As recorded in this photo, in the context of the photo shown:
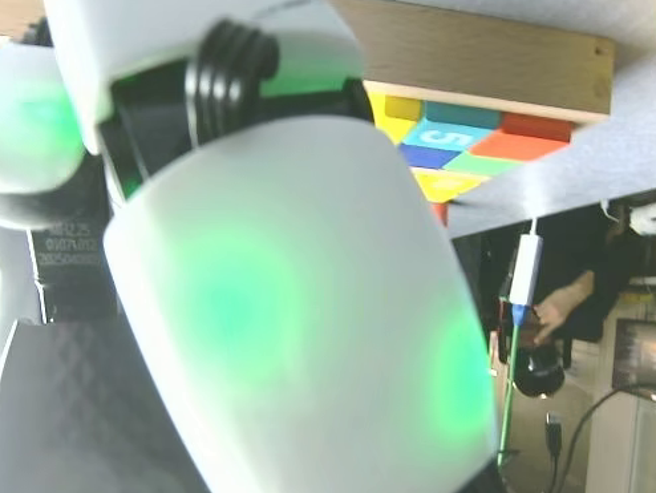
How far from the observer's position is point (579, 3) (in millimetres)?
141

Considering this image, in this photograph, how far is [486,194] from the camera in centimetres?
43.0

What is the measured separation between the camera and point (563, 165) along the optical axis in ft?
1.02

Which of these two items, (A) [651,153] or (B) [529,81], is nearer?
(B) [529,81]

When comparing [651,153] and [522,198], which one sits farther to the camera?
[522,198]

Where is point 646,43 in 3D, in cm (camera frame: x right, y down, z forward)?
(11.9, -7.6, 15.8)

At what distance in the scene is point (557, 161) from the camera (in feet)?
1.00

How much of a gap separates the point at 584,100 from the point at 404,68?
68mm

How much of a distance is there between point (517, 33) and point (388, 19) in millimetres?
47

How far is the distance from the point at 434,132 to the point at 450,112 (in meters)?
0.01

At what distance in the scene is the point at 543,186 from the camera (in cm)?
37.6

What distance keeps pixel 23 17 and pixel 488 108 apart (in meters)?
0.17

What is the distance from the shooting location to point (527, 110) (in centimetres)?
16.0

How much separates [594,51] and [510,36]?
33mm

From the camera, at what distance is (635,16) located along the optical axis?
144mm

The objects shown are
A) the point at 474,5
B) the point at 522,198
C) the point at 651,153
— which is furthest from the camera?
the point at 522,198

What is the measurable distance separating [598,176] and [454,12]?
245mm

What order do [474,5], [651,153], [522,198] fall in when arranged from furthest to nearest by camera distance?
[522,198] → [651,153] → [474,5]

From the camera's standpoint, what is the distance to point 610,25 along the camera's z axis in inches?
5.91

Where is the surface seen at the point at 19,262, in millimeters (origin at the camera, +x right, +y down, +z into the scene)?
(-319, 16, 416)

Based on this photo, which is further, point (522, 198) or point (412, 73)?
point (522, 198)

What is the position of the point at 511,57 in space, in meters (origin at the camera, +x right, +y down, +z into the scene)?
(0.065, -0.067, 0.153)

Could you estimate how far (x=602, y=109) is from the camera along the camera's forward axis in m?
0.16
